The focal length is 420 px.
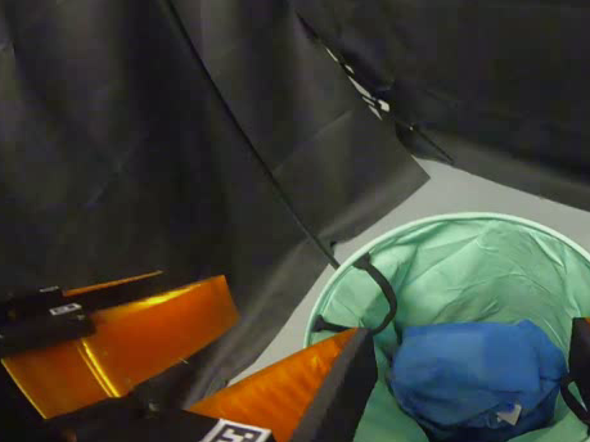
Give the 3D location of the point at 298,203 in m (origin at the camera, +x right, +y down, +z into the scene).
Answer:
(0.009, -0.048, 1.025)

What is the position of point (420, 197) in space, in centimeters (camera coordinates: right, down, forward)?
(32.0, -6.7, 101.0)

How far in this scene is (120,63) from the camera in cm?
73.4

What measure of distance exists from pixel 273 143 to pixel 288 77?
0.614 ft

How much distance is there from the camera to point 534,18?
542 millimetres

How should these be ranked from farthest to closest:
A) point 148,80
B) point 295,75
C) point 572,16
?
1. point 295,75
2. point 148,80
3. point 572,16

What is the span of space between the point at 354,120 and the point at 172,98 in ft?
1.497

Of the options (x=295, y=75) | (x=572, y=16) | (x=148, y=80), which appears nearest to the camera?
(x=572, y=16)

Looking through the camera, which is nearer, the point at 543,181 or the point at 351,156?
the point at 543,181

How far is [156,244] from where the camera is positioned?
0.904m

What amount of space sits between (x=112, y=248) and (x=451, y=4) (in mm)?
904

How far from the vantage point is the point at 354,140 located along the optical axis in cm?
101.8

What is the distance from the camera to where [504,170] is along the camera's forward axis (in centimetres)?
88.7

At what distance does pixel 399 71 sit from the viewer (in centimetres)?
87.7

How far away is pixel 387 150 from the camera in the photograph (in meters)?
1.029

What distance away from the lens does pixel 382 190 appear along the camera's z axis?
3.458 feet

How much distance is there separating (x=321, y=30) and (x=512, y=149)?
59.0 cm

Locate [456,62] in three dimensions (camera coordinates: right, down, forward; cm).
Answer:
(32.0, -37.4, 74.2)

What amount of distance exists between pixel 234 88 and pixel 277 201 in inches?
12.60

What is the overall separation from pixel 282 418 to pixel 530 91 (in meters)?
0.809

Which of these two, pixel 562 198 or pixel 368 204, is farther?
pixel 368 204

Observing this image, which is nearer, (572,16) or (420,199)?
(572,16)

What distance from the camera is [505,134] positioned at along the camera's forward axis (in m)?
0.806
